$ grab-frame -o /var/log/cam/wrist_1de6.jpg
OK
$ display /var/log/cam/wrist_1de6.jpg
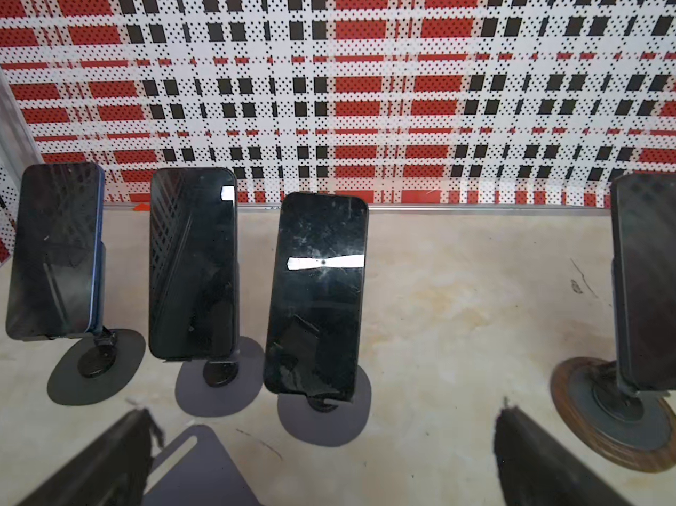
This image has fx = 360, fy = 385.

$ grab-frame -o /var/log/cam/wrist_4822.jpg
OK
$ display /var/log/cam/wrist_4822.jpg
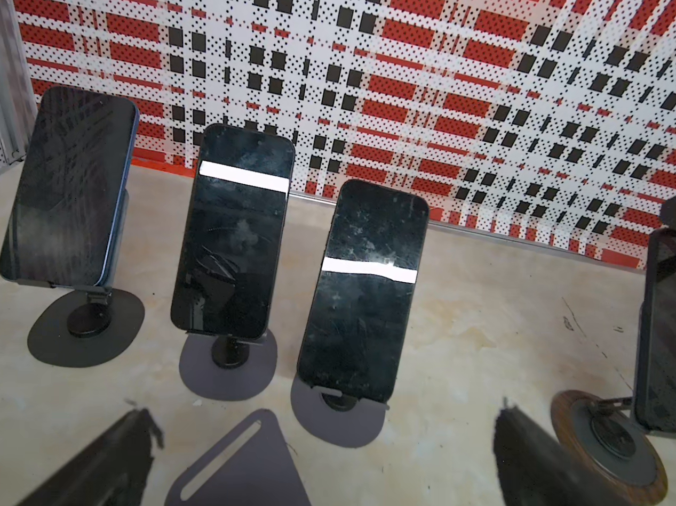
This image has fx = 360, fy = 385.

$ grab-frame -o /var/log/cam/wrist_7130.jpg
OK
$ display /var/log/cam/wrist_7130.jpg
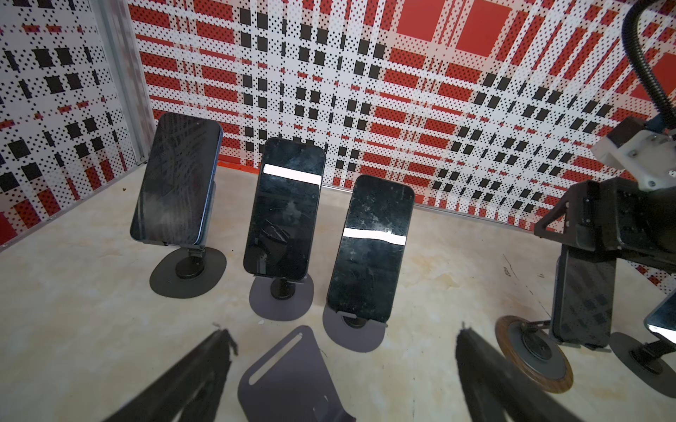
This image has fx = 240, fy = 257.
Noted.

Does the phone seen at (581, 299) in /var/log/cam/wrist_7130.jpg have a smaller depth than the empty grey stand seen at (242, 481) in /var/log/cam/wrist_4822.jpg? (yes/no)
no

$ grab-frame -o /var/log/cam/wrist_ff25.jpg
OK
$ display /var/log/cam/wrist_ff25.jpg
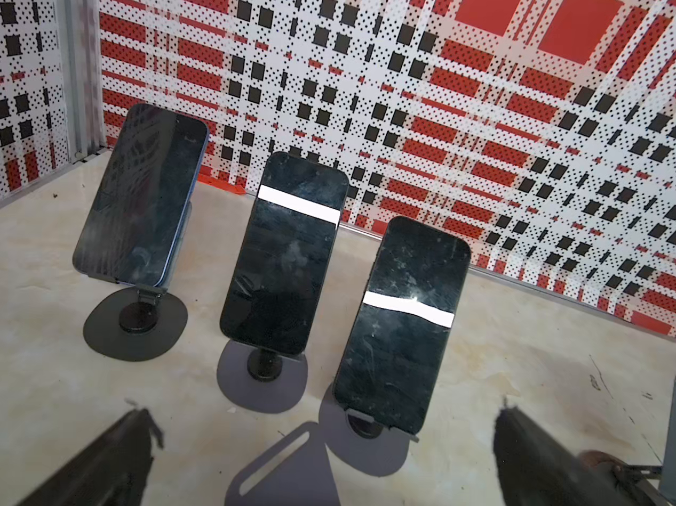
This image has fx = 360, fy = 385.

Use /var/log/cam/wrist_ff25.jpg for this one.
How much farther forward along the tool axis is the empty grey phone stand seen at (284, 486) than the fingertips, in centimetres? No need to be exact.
~4 centimeters

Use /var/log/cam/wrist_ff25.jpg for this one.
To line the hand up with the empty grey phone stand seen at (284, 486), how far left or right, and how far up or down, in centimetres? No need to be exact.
2 centimeters to the left and 10 centimeters down

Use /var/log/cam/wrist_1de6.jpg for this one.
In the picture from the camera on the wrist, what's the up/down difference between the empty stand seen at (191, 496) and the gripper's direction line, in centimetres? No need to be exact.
11 centimeters down

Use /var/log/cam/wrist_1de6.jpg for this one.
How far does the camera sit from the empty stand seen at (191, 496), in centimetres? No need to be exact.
~19 centimeters

